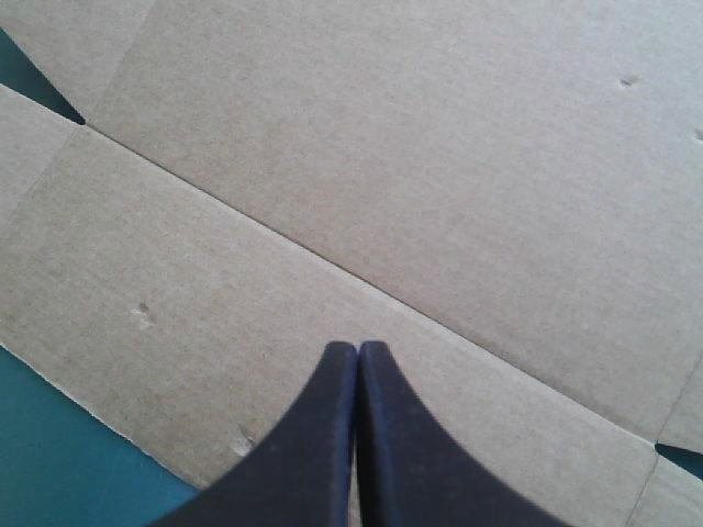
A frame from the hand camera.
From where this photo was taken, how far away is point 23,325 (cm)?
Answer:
Along the camera's viewing axis, point 23,325 is 23.7 centimeters out.
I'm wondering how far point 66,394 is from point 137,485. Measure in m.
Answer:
The Euclidean distance from point 137,485 to point 66,394 measures 0.049 meters.
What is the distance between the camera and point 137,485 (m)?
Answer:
Point 137,485 appears at a camera distance of 0.210 meters.
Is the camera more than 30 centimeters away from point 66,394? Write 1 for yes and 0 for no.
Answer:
0
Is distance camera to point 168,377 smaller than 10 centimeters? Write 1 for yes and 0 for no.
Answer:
0
